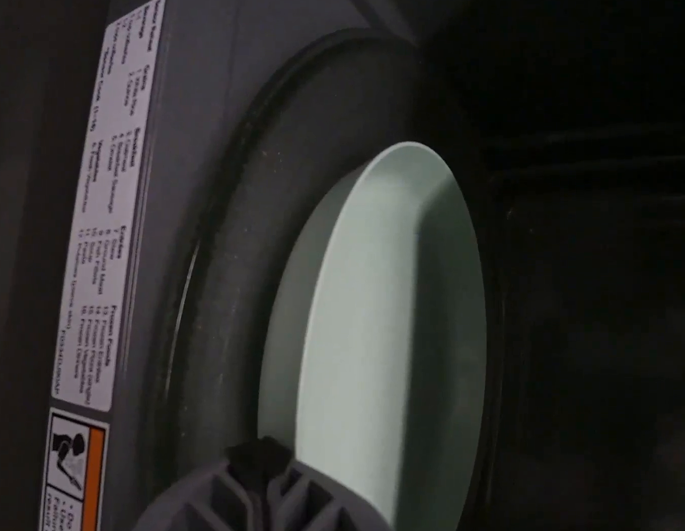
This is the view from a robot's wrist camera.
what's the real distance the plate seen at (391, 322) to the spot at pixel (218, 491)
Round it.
approx 0.14 m

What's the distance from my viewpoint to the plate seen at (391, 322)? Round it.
That's 0.22 m.

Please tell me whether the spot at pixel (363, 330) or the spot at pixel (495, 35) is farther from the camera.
The farther one is the spot at pixel (495, 35).

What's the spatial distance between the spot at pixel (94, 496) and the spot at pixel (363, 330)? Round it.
I get 0.12 m.

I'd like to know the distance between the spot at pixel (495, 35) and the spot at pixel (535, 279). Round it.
That's roughly 0.20 m.

